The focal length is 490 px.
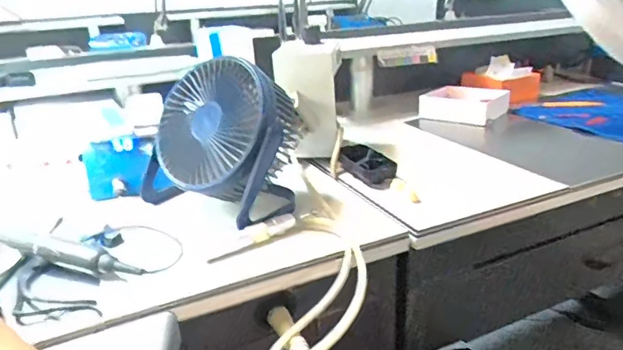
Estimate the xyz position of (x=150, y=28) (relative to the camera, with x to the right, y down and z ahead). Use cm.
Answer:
(-69.7, -63.6, 210.2)

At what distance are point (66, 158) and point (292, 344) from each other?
16.11 inches

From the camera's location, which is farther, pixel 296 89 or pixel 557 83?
pixel 557 83

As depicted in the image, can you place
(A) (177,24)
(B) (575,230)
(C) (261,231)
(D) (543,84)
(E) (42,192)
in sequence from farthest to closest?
(A) (177,24)
(D) (543,84)
(B) (575,230)
(E) (42,192)
(C) (261,231)

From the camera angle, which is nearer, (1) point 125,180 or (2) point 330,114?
(1) point 125,180

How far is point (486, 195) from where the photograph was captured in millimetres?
747

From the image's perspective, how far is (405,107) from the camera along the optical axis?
100.9cm

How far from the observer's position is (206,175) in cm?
54.9

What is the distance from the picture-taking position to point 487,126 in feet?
2.971

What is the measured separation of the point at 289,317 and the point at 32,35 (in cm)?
200.5

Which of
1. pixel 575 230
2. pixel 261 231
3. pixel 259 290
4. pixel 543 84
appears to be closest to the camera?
pixel 259 290

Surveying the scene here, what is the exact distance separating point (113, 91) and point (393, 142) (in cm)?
47.4

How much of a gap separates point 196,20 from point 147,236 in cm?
176.3

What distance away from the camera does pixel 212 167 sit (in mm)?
545

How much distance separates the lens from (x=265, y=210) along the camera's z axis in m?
0.621

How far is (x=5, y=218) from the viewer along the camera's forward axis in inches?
24.34

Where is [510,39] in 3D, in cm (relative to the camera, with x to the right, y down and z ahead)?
(47.9, -32.5, 116.9)

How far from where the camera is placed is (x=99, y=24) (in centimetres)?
201.8

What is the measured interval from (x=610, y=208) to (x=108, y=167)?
72.1 centimetres

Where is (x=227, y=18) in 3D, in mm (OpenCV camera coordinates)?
(-354, -657, 2042)

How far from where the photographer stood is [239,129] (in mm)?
526

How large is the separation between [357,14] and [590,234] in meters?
1.932

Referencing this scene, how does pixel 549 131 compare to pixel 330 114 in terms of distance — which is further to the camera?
pixel 549 131
